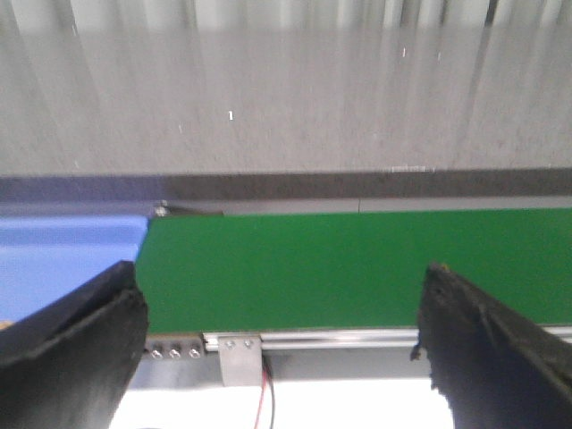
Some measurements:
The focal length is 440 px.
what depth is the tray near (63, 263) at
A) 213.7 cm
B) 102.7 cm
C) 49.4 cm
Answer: C
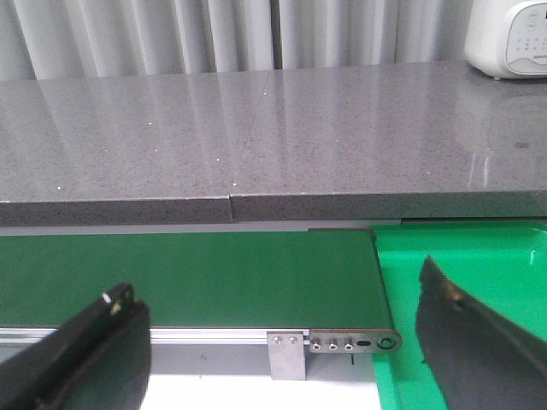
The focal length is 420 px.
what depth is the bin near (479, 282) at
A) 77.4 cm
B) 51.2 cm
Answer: B
